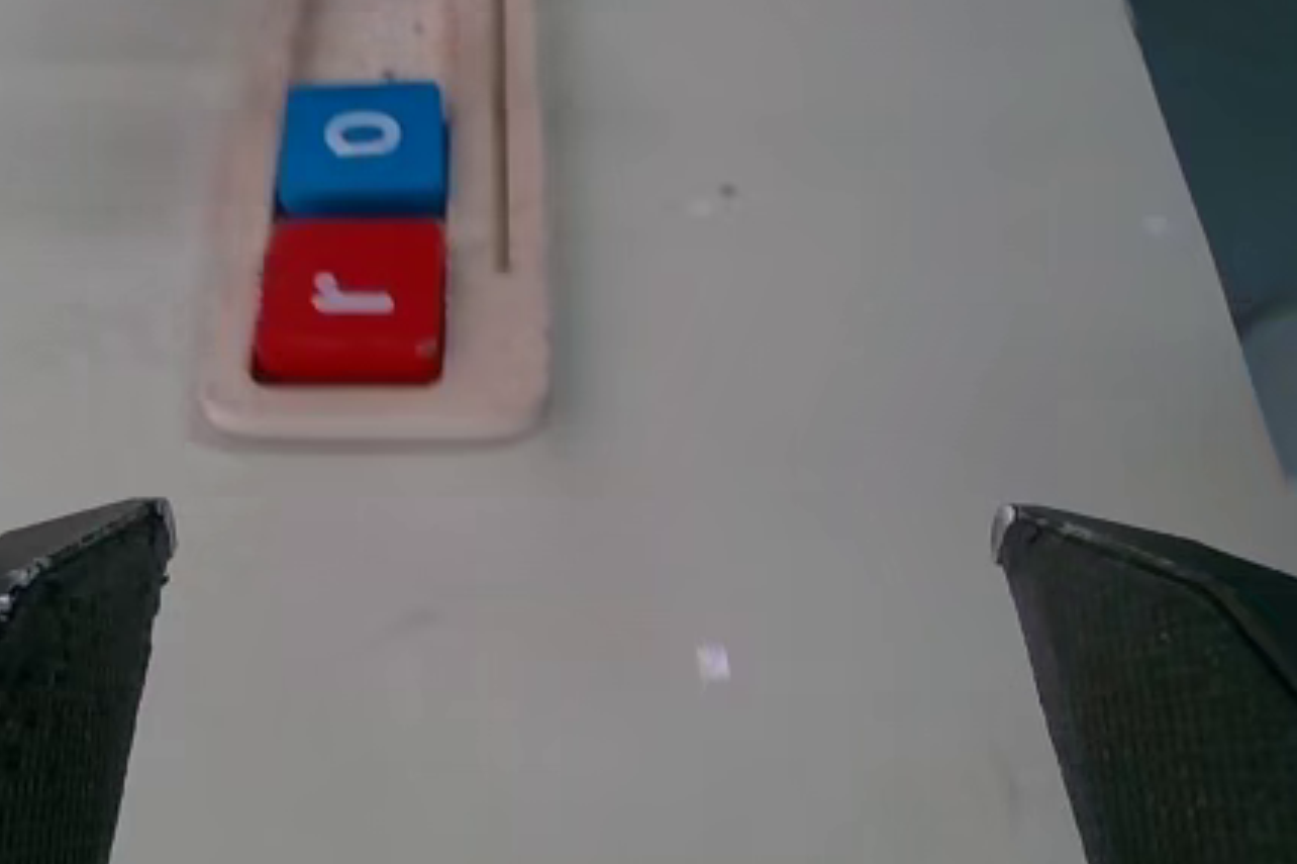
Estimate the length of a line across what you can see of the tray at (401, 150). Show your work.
True size ≈ 6.0 cm
Endpoints: (225, 150), (543, 150)
Size in the image = 543 − 225 = 318 px
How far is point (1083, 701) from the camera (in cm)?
8.9
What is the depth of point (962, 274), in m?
0.22
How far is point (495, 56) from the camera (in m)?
0.24
